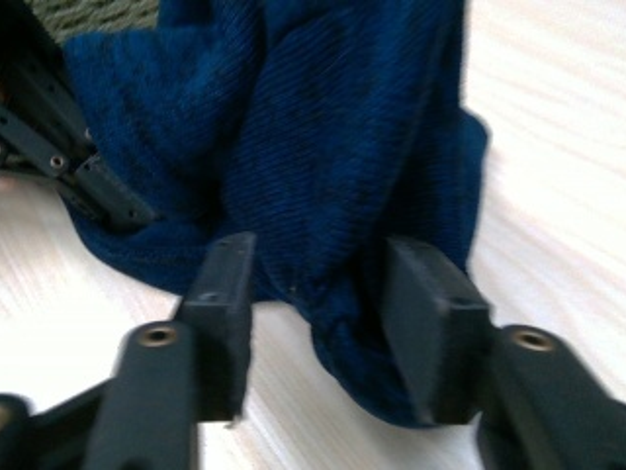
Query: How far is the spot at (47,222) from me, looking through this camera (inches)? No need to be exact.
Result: ~8 inches
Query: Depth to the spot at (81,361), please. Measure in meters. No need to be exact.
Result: ~0.17 meters
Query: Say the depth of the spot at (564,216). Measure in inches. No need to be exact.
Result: ~8 inches
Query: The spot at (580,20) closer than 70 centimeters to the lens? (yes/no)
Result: yes
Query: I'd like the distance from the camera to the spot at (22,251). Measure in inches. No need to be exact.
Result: ~8 inches
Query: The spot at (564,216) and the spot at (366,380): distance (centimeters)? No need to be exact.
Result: ~15 centimeters
